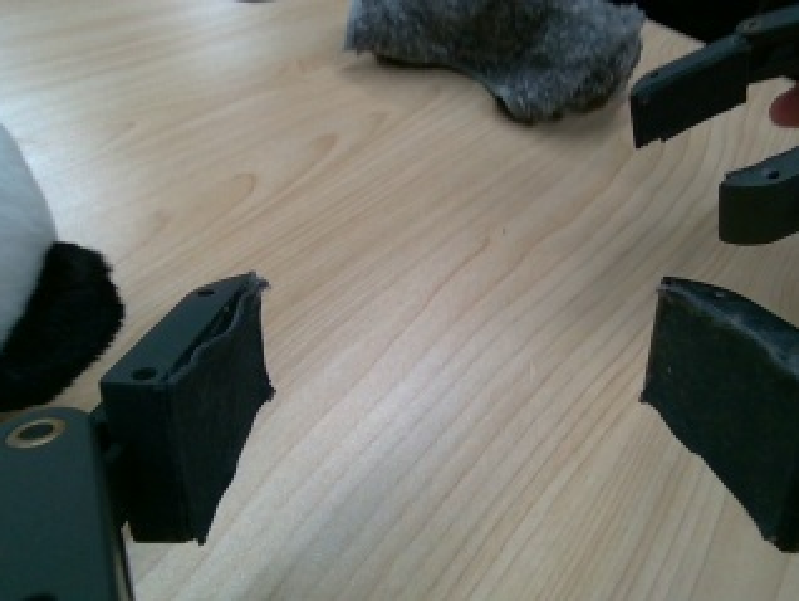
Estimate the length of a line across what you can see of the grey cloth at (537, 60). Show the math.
Real size ~ 13.0 cm
Endpoints: (398, 60), (636, 60)
Size in the image = 636 - 398 = 238 px
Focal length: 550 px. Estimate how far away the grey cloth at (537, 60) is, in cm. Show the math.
Depth = focal length * real size / size in the image = 550 * 13.0 / 238 = 30.0 cm
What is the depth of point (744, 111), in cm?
35.1
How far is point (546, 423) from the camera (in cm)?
17.6
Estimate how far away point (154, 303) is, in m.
0.183
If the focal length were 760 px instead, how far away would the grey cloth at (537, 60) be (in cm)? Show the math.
Depth = focal length * real size / size in the image = 760 * 13.0 / 238 = 41.5 cm
